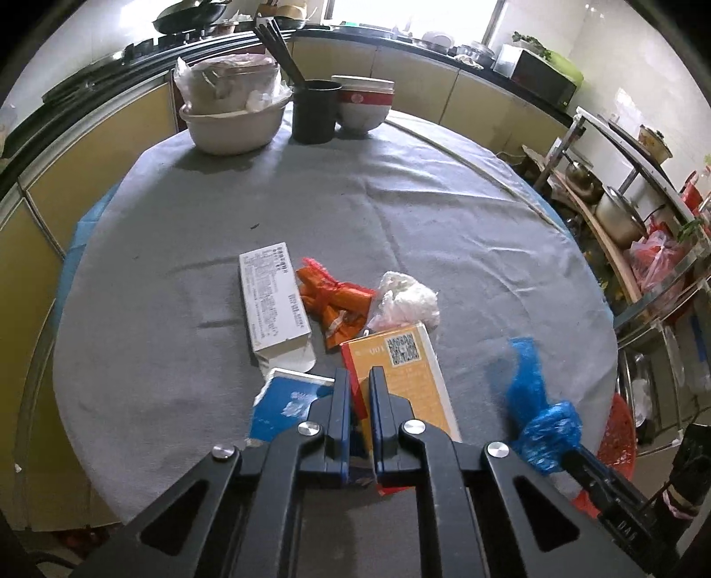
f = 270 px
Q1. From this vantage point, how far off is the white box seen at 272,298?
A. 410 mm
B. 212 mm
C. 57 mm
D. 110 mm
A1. B

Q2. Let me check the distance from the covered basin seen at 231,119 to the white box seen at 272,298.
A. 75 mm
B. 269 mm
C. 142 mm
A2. B

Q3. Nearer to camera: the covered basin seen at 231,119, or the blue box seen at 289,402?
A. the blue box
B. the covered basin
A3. A

